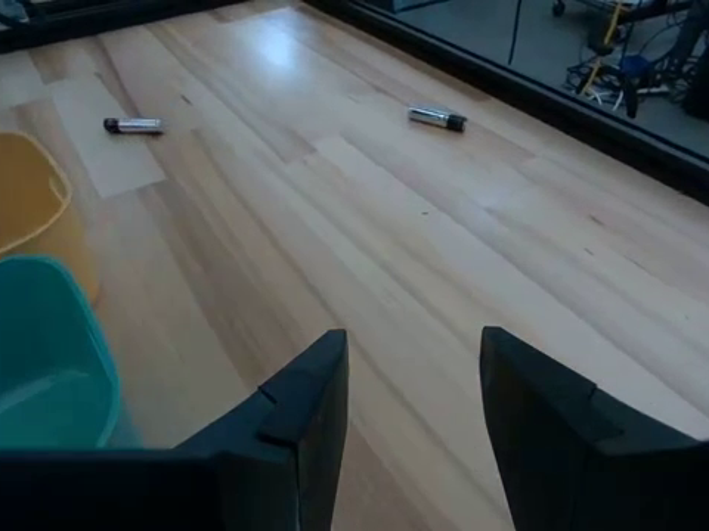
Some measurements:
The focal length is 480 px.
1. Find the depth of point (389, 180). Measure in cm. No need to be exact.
31 cm.
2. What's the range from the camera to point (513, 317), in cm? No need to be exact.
23 cm.
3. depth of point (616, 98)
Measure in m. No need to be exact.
1.80 m.
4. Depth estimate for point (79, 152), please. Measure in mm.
339 mm.
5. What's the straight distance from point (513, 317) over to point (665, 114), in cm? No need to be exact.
220 cm.
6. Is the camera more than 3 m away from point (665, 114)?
Nope.
